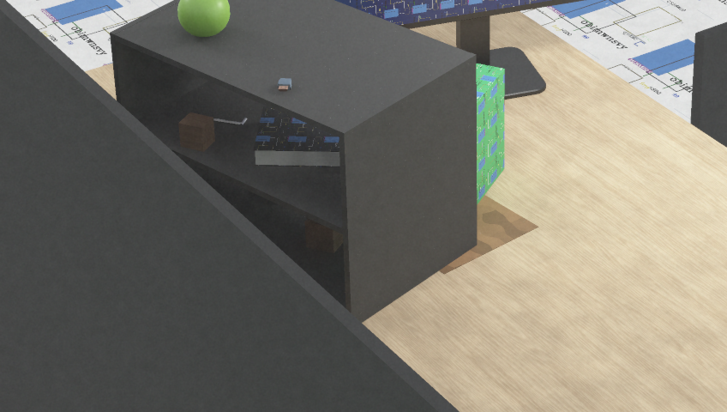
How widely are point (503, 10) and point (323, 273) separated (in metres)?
0.718

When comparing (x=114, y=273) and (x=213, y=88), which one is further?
(x=213, y=88)

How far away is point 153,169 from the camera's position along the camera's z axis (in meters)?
3.124

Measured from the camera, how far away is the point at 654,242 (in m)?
3.673

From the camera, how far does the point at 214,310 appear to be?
3.091 m

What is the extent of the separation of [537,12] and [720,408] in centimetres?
298.9

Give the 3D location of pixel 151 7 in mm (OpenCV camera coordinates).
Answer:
(-579, -541, 6274)

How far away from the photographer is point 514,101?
4066 mm

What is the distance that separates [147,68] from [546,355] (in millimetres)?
798

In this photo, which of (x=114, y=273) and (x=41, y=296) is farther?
(x=41, y=296)

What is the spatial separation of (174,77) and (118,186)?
19.72 inches

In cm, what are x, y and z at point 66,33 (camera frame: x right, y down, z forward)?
(-79.5, -46.0, 615.8)

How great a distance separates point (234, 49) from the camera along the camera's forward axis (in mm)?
3534

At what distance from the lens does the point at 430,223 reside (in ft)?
11.676

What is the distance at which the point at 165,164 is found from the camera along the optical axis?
308.3 cm

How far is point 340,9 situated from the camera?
3.636 m
